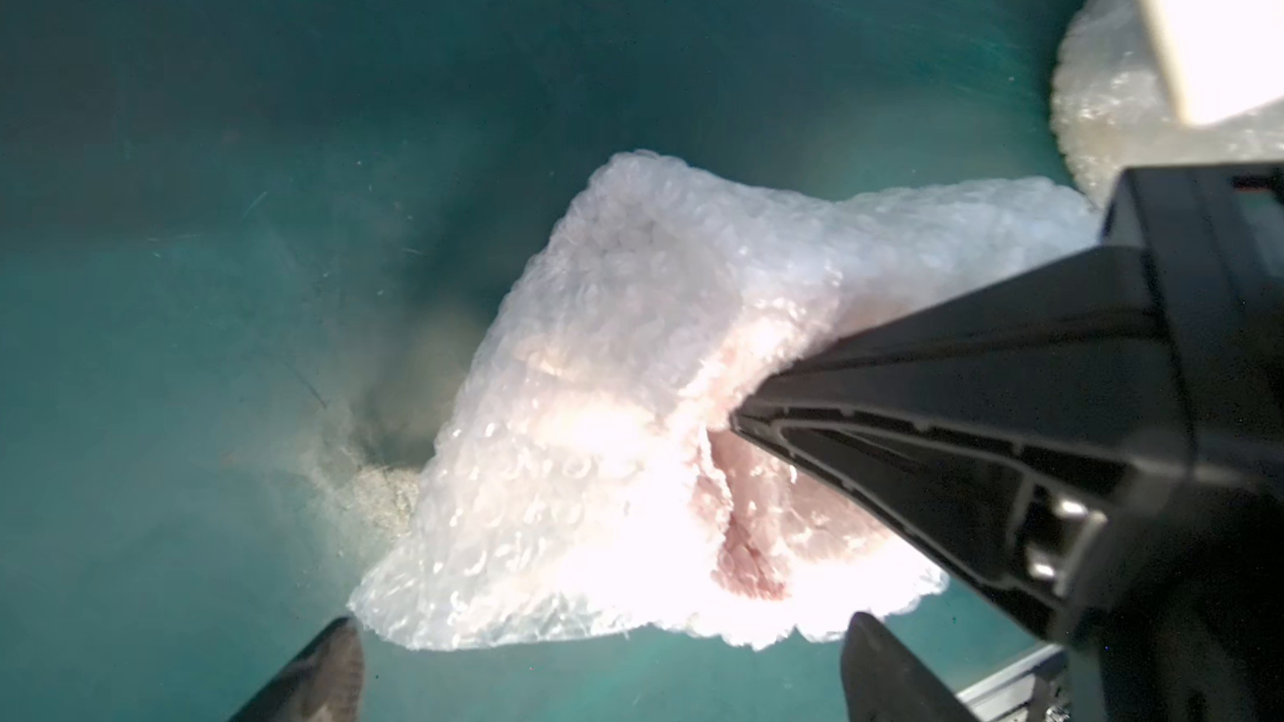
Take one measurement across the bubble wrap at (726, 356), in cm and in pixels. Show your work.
Actual size ≈ 10.6 cm
Edges: (709, 635), (738, 185)
Apparent size = sqrt((738 - 709)^2 + (635 - 185)^2) = 451 px
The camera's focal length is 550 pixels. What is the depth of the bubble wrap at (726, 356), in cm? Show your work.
Distance from the camera = focal length * actual size / apparent size = 550 * 10.6 / 451 = 12.9 cm
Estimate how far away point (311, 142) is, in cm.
15.1
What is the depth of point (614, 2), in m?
0.168
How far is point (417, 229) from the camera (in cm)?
16.6
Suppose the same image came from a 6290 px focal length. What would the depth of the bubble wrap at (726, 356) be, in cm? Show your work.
Distance from the camera = focal length * actual size / apparent size = 6290 * 10.6 / 451 = 147.8 cm
